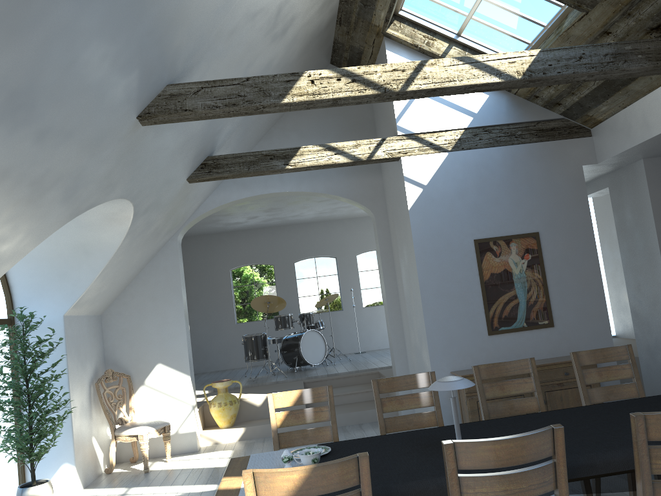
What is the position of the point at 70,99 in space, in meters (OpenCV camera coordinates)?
(-1.52, -0.87, 3.35)

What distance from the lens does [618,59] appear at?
4481 millimetres

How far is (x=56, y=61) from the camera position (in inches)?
118

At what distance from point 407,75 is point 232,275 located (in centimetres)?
883

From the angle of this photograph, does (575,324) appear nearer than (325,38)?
Yes

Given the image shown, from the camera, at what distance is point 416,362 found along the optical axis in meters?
6.83

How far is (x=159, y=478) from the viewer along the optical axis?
6.00 m

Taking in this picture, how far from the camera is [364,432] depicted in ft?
22.8

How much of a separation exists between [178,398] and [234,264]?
5573 millimetres

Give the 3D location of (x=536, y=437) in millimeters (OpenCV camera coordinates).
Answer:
(765, 705, 2129)

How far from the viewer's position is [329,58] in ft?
24.6

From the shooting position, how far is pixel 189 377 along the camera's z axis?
7146 mm

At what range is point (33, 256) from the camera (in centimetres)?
583

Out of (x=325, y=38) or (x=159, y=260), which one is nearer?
(x=325, y=38)

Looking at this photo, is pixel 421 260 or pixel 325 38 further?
pixel 325 38

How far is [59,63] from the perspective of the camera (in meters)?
3.03

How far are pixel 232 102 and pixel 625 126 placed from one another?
13.4 ft

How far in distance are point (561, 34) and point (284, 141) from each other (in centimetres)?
364

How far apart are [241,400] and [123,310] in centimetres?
201

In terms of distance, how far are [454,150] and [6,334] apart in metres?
5.10

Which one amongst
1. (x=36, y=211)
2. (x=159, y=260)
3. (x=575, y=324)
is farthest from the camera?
(x=159, y=260)

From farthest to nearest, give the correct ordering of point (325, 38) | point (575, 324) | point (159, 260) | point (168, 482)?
1. point (159, 260)
2. point (325, 38)
3. point (575, 324)
4. point (168, 482)

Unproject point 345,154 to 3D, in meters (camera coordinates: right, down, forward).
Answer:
(0.17, -1.03, 6.29)
